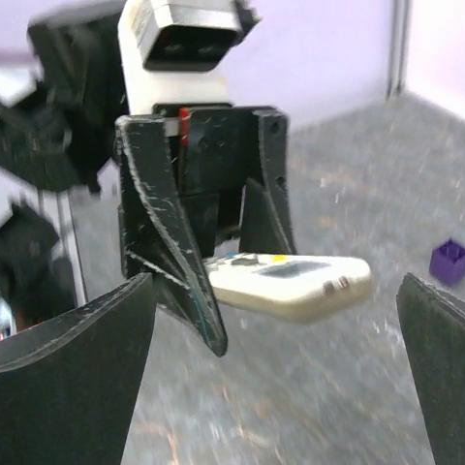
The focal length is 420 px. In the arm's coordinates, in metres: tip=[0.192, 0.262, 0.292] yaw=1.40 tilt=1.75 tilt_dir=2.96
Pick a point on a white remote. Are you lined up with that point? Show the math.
White remote: at (295, 288)
Spot straight below the gripper: (280, 306)
Error right in the image ≈ 0.007 m
Error up in the image ≈ 0.006 m
Image right, in the arm's axes = (cos(yaw), sin(yaw)) = (cos(1.40), sin(1.40)) = (0.170, 0.985)
Image up, in the arm's axes = (-sin(yaw), cos(yaw)) = (-0.985, 0.170)
Move = error right × image right + error up × image up = 0.007 × (0.170, 0.985) + 0.006 × (-0.985, 0.170) = (-0.005, 0.008) m
Target = tip + move = (0.192, 0.262) + (-0.005, 0.008) = (0.187, 0.270) m
Distance to move = √((-0.005)² + 0.008²) = 0.009 m
Lined up (within 0.02 m)? 0.009 < 0.02, so yes
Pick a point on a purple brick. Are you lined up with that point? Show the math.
Purple brick: at (449, 265)
Spot straight below the gripper: (280, 306)
Error right in the image ≈ 0.168 m
Error up in the image ≈ 0.231 m
Image right, in the arm's axes = (cos(yaw), sin(yaw)) = (cos(1.40), sin(1.40)) = (0.170, 0.985)
Image up, in the arm's axes = (-sin(yaw), cos(yaw)) = (-0.985, 0.170)
Move = error right × image right + error up × image up = 0.168 × (0.170, 0.985) + 0.231 × (-0.985, 0.170) = (-0.199, 0.205) m
Target = tip + move = (0.192, 0.262) + (-0.199, 0.205) = (-0.007, 0.467) m
Distance to move = √((-0.199)² + 0.205²) = 0.286 m
Lined up (within 0.02 m)? 0.286 ≥ 0.02, so no
